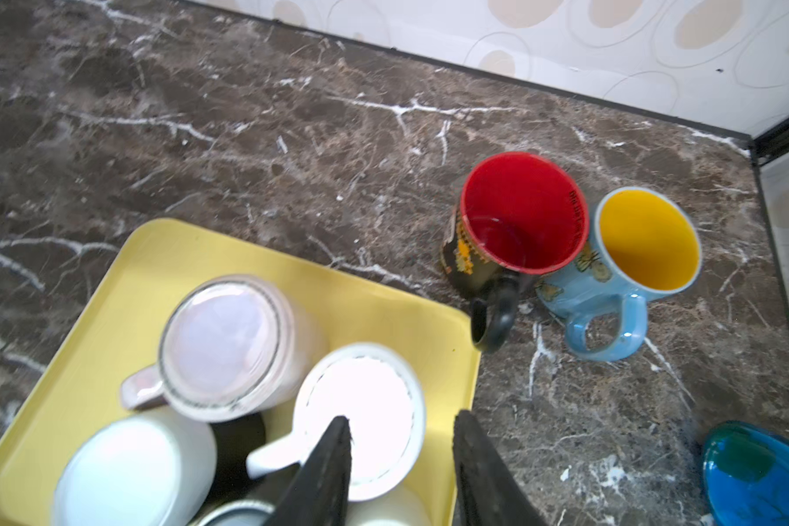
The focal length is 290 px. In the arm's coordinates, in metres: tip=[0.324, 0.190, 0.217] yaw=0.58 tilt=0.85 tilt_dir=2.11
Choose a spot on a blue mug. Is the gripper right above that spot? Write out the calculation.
Blue mug: pixel (636, 264)
Spot straight below the gripper: (393, 406)
Gap right in the picture ~ 0.229 m
Gap up in the picture ~ 0.111 m
Picture right, in the arm's axes = (cos(yaw), sin(yaw)) = (cos(0.58), sin(0.58)) = (0.836, 0.548)
Picture up, in the arm's axes = (-sin(yaw), cos(yaw)) = (-0.548, 0.836)
Move = gap right * picture right + gap up * picture up = 0.229 * (0.836, 0.548) + 0.111 * (-0.548, 0.836) = (0.131, 0.218) m
Goal = tip + move = (0.324, 0.190) + (0.131, 0.218) = (0.455, 0.408) m
Distance to move = sqrt(0.131**2 + 0.218**2) = 0.254 m
Lined up (within 0.02 m)? 0.254 >= 0.02, so no
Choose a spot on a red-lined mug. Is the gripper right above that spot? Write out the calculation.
Red-lined mug: pixel (519, 225)
Spot straight below the gripper: (393, 406)
Gap right in the picture ~ 0.140 m
Gap up in the picture ~ 0.166 m
Picture right, in the arm's axes = (cos(yaw), sin(yaw)) = (cos(0.58), sin(0.58)) = (0.836, 0.548)
Picture up, in the arm's axes = (-sin(yaw), cos(yaw)) = (-0.548, 0.836)
Move = gap right * picture right + gap up * picture up = 0.140 * (0.836, 0.548) + 0.166 * (-0.548, 0.836) = (0.026, 0.215) m
Goal = tip + move = (0.324, 0.190) + (0.026, 0.215) = (0.350, 0.405) m
Distance to move = sqrt(0.026**2 + 0.215**2) = 0.217 m
Lined up (within 0.02 m)? 0.217 >= 0.02, so no
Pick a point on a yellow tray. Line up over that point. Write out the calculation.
Yellow tray: pixel (171, 256)
Spot straight below the gripper: (393, 406)
Gap right in the picture ~ -0.236 m
Gap up in the picture ~ 0.134 m
Picture right, in the arm's axes = (cos(yaw), sin(yaw)) = (cos(0.58), sin(0.58)) = (0.836, 0.548)
Picture up, in the arm's axes = (-sin(yaw), cos(yaw)) = (-0.548, 0.836)
Move = gap right * picture right + gap up * picture up = -0.236 * (0.836, 0.548) + 0.134 * (-0.548, 0.836) = (-0.271, -0.017) m
Goal = tip + move = (0.324, 0.190) + (-0.271, -0.017) = (0.053, 0.173) m
Distance to move = sqrt((-0.271)**2 + (-0.017)**2) = 0.272 m
Already lined up (within 0.02 m)? 0.272 >= 0.02, so no
